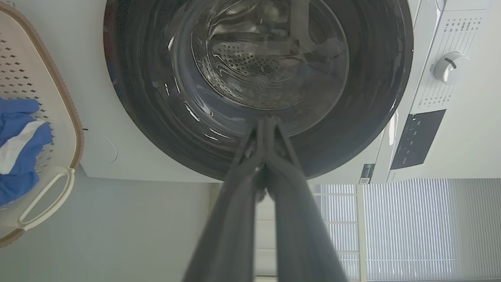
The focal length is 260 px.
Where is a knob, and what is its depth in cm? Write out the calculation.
Location: (450, 70)
Edges: (443, 81), (459, 53)
Size in pixels = sqrt((459 - 443)**2 + (81 - 53)**2) = 32 px
Actual size ~ 5.7 cm
Depth = focal length * actual size / size in pixels = 260 * 5.7 / 32 = 46.3 cm
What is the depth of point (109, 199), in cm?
76.0
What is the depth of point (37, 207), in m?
0.38
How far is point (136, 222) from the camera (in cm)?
90.2
